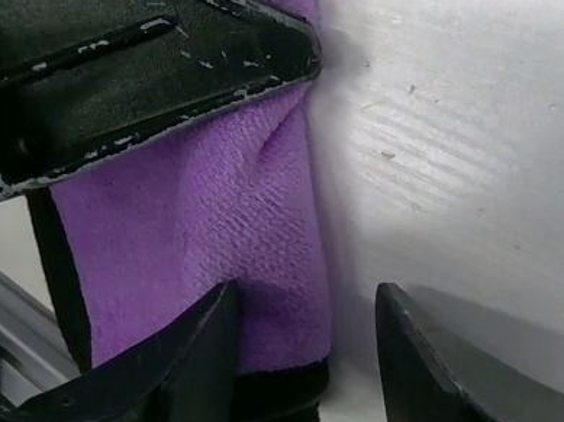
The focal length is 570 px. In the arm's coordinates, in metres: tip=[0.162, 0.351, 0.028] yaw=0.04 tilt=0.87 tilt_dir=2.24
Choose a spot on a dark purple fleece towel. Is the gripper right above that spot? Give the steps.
Dark purple fleece towel: pixel (202, 208)
Going straight down, the gripper lands at: (311, 294)
Offset right in the picture: about -0.024 m
Offset up in the picture: about 0.023 m
Picture right, in the arm's axes = (cos(yaw), sin(yaw)) = (cos(0.04), sin(0.04)) = (0.999, 0.040)
Picture up, in the arm's axes = (-sin(yaw), cos(yaw)) = (-0.040, 0.999)
Move = offset right * picture right + offset up * picture up = -0.024 * (0.999, 0.040) + 0.023 * (-0.040, 0.999) = (-0.025, 0.022) m
Goal = tip + move = (0.162, 0.351) + (-0.025, 0.022) = (0.137, 0.373) m
Length of the move = sqrt((-0.025)^2 + 0.022^2) = 0.033 m
Lined up (within 0.02 m)? 0.033 >= 0.02, so no
